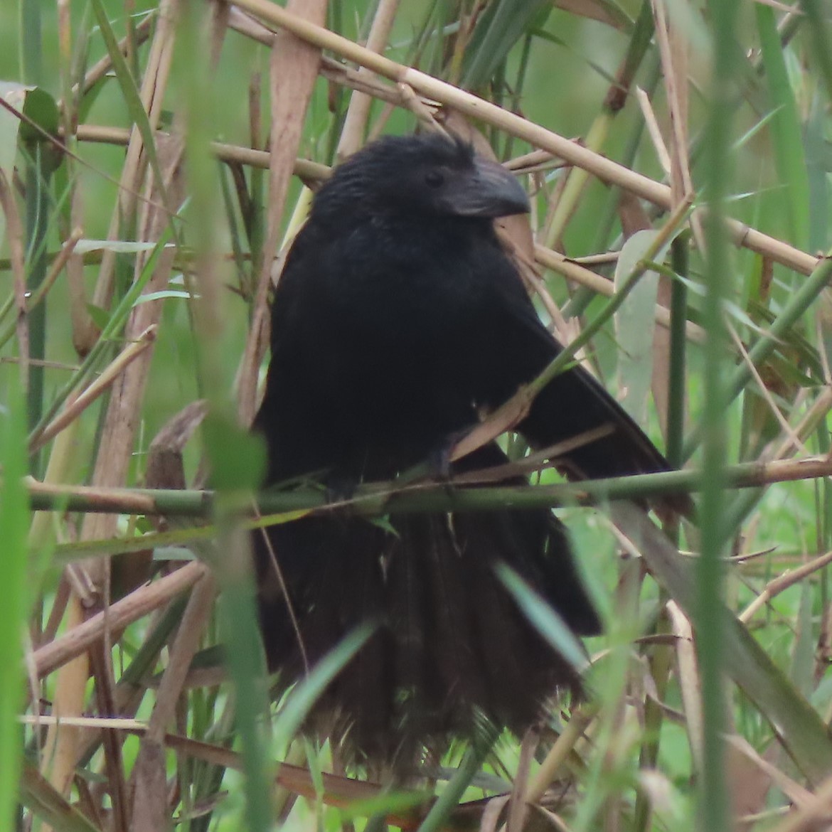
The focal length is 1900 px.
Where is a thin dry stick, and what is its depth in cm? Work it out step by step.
Position in the image: (215, 149)
Edge pixels: (78, 129), (331, 171)
Apparent size = sqrt((331 - 78)**2 + (171 - 129)**2) = 256 px
Real size ~ 11.4 cm
Distance = focal length * real size / apparent size = 1900 * 11.4 / 256 = 84.6 cm
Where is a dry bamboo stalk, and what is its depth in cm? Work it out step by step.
Position in the image: (115, 617)
Edge pixels: (33, 665), (205, 566)
Apparent size = sqrt((205 - 33)**2 + (665 - 566)**2) = 198 px
Real size ~ 8.0 cm
Distance = focal length * real size / apparent size = 1900 * 8.0 / 198 = 76.8 cm
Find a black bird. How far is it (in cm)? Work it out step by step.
Position in the image: (402, 405)
Edge pixels: (407, 141), (427, 744)
Apparent size = sqrt((427 - 407)**2 + (744 - 141)**2) = 603 px
Real size ~ 28.8 cm
Distance = focal length * real size / apparent size = 1900 * 28.8 / 603 = 90.7 cm
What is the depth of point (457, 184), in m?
0.931
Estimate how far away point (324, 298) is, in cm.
91.2
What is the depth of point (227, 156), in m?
0.828
